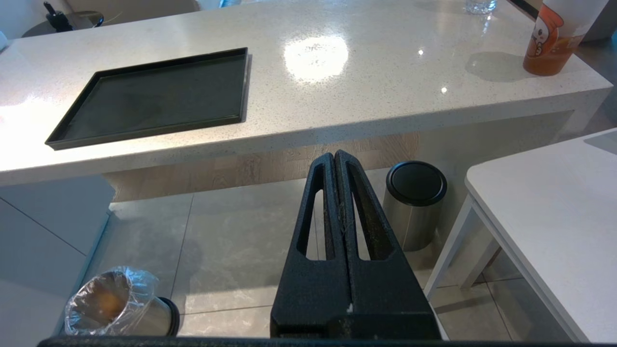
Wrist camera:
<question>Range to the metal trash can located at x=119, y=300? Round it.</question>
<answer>103 centimeters.</answer>
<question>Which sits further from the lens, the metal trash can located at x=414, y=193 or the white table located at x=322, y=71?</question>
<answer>The metal trash can.</answer>
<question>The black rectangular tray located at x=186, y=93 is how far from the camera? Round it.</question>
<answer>61 centimeters.</answer>
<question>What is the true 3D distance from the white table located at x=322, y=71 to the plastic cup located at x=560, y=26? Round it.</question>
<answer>39 centimeters.</answer>
